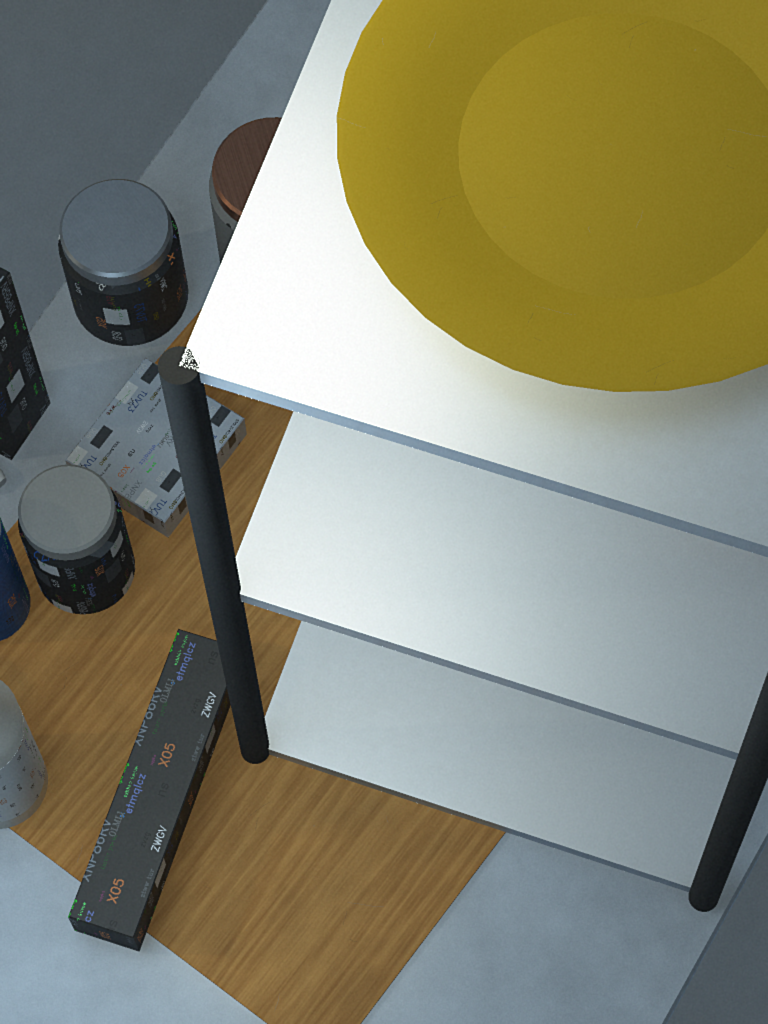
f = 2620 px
1. Find out if the jar @ [123, 262] is farther than 0.67 m from the camera
1. Yes
2. No
1
2. what's the real distance the box @ [148, 449] to the jar @ [123, 262]
1. 0.12 m
2. 0.07 m
3. 0.04 m
1
3. The box @ [148, 449] or the surface at [50, 283]: which one is farther away from the camera?
1. the box @ [148, 449]
2. the surface at [50, 283]
2
4. I need to know: is the surface at [8, 577] over 2.7 m from the camera?
1. Yes
2. No
2
